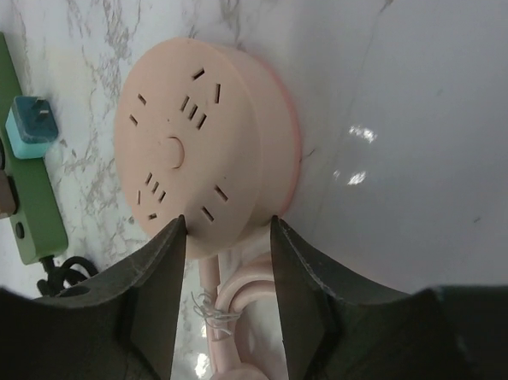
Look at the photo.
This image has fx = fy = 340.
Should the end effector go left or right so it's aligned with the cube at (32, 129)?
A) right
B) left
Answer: B
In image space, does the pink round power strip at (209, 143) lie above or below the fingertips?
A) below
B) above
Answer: B
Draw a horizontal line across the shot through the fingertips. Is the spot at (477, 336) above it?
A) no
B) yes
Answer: A
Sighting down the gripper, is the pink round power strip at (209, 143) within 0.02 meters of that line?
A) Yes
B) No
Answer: B
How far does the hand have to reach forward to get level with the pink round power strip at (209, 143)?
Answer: 0.019 meters.
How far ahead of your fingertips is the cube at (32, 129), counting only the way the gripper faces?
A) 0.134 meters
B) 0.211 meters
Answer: A
